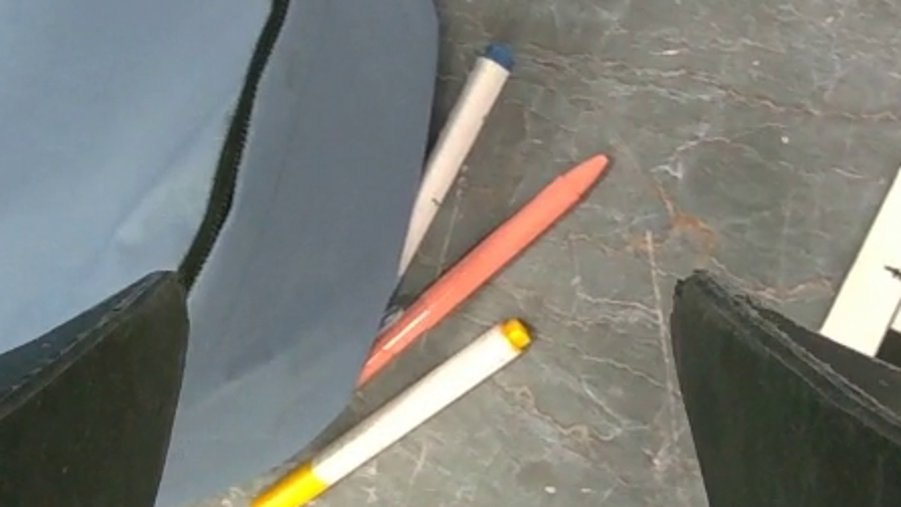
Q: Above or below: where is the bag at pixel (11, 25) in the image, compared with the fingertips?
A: above
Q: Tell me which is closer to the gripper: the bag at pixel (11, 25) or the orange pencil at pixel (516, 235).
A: the orange pencil
